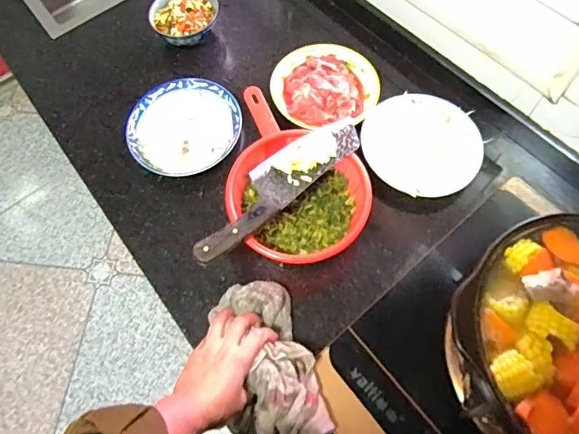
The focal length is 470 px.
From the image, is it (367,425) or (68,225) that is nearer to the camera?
(367,425)

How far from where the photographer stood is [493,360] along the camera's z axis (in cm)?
48.6

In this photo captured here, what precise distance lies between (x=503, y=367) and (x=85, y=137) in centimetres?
65.4

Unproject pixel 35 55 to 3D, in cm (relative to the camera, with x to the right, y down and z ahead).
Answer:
(-46.7, -29.6, 80.0)

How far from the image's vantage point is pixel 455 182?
27.29 inches

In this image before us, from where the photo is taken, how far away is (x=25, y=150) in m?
1.496

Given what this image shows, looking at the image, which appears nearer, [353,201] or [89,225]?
[353,201]

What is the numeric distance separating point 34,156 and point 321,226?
4.099ft

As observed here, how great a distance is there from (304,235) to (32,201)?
117.6 centimetres

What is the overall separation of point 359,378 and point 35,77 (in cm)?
72.1

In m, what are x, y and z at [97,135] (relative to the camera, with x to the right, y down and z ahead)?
(-0.319, -0.136, 0.749)

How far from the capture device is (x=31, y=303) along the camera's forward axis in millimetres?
1370

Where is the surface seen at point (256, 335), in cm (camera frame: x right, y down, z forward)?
(-4.2, 13.5, 58.9)

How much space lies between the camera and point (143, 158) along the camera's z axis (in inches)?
27.90

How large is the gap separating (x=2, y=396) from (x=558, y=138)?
1.410 metres

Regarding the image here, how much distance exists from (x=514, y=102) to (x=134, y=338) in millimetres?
1121

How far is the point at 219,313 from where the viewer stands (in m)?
0.628

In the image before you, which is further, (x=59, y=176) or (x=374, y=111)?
(x=59, y=176)

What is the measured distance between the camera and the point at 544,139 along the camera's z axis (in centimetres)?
70.5

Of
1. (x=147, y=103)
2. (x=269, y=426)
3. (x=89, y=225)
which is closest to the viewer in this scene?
(x=269, y=426)

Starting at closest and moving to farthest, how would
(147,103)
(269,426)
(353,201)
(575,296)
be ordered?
(575,296)
(269,426)
(353,201)
(147,103)

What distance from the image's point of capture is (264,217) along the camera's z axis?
1.977ft

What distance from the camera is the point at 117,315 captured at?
1.367 metres
